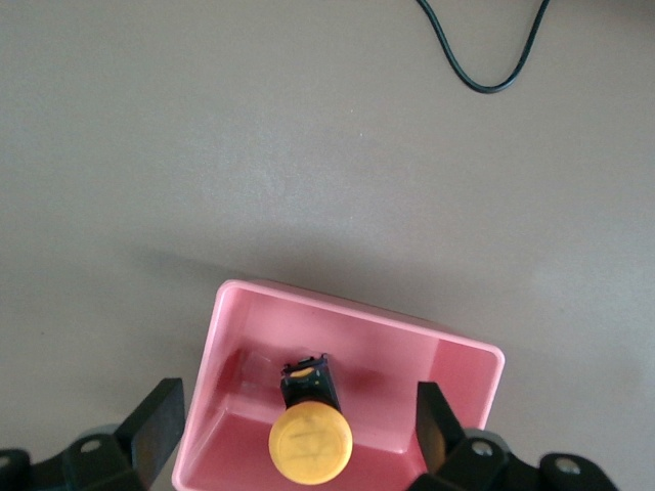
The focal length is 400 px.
### Could you work out the distance between the yellow button near (310,440) and the pink tray near (461,368)? A rough figure will do. Spell it out.
Four inches

### What distance is there between the surface at (419,122) and the surface at (310,79)? A rough figure will do. Spell it out.
Three inches

### Between the yellow button near (310,440) and the pink tray near (461,368), which is nearer the lens?
The yellow button

### What's the depth of the surface at (395,101) in this frame? A rough figure will do. Spell it out.
Ten inches

